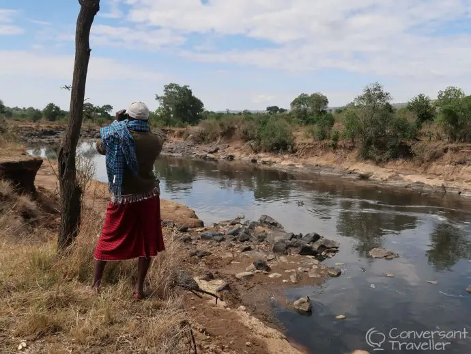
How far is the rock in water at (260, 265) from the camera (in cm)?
836.7
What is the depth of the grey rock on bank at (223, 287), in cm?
678.1
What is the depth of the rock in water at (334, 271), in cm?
855.5
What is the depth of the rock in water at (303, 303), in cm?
671.5
